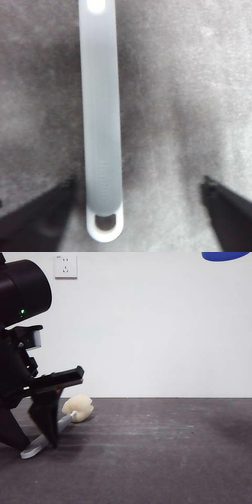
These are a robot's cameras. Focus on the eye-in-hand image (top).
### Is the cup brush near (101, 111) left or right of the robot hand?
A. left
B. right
A

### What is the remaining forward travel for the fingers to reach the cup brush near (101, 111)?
8 millimetres

